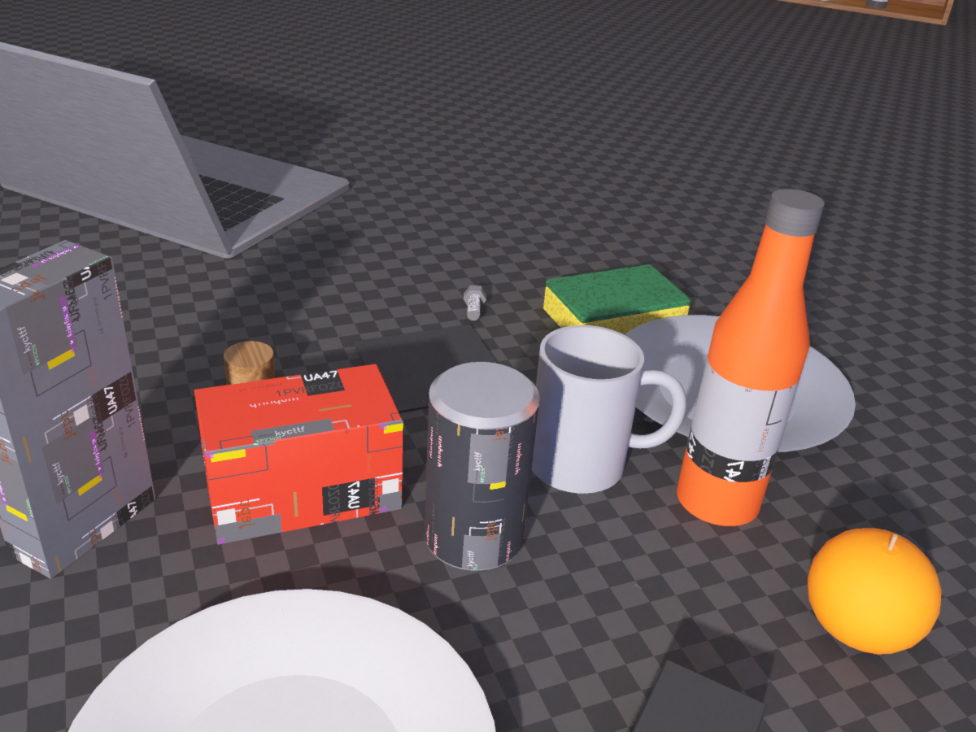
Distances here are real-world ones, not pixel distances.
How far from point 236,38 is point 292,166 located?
0.624 metres

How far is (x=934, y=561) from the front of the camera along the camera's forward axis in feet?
2.049

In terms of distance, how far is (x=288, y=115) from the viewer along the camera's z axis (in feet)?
4.207

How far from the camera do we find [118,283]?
86.7 centimetres

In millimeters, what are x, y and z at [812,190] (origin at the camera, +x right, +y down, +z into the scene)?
(413, -223, 1174)

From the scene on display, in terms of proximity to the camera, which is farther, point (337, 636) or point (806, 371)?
point (806, 371)

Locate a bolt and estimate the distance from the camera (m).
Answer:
(474,301), 0.851 m

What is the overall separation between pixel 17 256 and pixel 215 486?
1.556 feet

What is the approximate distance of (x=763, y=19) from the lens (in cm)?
198.4

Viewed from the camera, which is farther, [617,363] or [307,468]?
[617,363]

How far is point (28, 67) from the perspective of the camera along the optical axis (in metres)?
0.816

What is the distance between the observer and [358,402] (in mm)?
604

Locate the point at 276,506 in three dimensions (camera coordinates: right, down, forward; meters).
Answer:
(-0.136, 0.090, 0.594)

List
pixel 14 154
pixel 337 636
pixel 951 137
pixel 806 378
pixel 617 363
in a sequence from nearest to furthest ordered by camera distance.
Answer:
pixel 337 636, pixel 617 363, pixel 806 378, pixel 14 154, pixel 951 137

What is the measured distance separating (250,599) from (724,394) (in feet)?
1.038

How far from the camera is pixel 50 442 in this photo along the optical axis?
527 millimetres

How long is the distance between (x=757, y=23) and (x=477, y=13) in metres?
0.597

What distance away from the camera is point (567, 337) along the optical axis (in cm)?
66.4

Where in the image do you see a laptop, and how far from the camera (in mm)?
(139, 159), 849 mm
